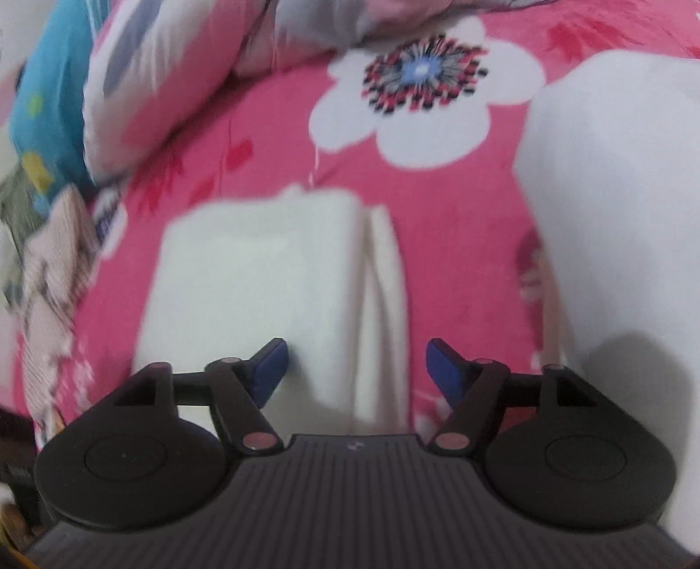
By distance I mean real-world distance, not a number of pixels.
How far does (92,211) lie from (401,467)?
78.9 centimetres

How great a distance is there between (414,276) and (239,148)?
281 millimetres

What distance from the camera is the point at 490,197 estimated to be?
21.0cm

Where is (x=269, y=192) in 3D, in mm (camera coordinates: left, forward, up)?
(85, 310, 78)

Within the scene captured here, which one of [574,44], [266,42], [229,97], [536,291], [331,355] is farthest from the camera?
[229,97]

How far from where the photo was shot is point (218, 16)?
0.920 feet

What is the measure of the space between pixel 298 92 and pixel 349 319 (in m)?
0.329

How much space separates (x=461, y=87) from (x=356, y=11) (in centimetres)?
14.9

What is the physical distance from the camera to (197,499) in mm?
39

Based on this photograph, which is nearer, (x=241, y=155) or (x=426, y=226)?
(x=426, y=226)

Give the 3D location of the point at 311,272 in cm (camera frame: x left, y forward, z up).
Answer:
(2.2, 16.1, -0.1)

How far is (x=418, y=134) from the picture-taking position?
0.257 m

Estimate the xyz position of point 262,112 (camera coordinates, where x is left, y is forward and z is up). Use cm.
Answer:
(11.9, 37.4, 20.3)

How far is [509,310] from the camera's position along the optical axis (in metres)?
0.179

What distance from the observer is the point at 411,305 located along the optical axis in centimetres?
21.0

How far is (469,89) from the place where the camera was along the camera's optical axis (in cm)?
25.3

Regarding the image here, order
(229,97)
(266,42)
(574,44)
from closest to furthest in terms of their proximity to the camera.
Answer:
1. (574,44)
2. (266,42)
3. (229,97)

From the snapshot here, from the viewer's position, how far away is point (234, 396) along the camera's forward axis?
0.238 ft

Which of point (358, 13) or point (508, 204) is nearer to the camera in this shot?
point (508, 204)

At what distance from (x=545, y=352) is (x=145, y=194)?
0.571m

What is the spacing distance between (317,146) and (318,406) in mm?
250

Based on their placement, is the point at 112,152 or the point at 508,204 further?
the point at 112,152

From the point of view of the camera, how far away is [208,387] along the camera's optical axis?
0.261 feet
